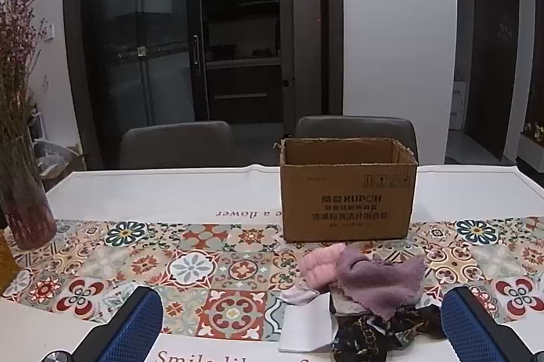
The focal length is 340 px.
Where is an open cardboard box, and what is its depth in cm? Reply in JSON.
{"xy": [348, 189], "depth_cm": 56.2}
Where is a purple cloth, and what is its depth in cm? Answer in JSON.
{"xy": [380, 280], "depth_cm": 43.4}
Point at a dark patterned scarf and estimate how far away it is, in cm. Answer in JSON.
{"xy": [375, 347], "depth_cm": 35.7}
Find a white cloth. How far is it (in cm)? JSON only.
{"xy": [306, 323], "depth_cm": 44.0}
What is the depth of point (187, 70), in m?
1.705
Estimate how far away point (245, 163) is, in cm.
284.0
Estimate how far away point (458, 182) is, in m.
0.832
